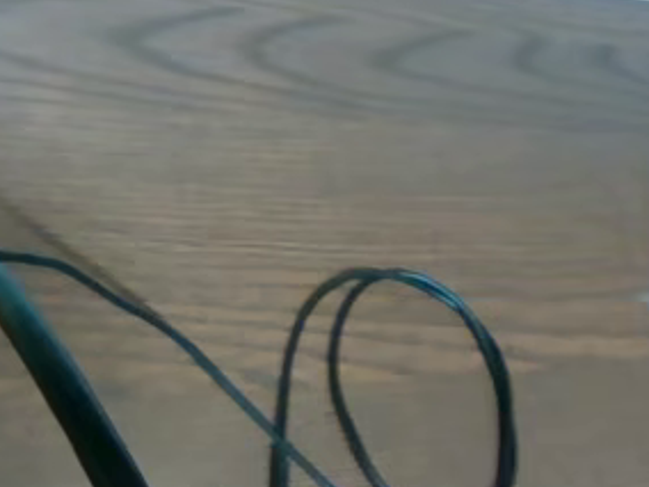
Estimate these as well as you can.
The distance of the surface at (419, 433) from the surface at (579, 168) is about 27.8 cm.
The surface at (638, 435) is at a depth of 51.2 cm.
Taking depth into account, the surface at (444, 259) and the surface at (625, 122) are 25.3 cm apart.
The z-distance from the camera to the surface at (359, 165) is 52.4 cm.
The photo places the surface at (142, 42) at a depth of 49.5 cm.
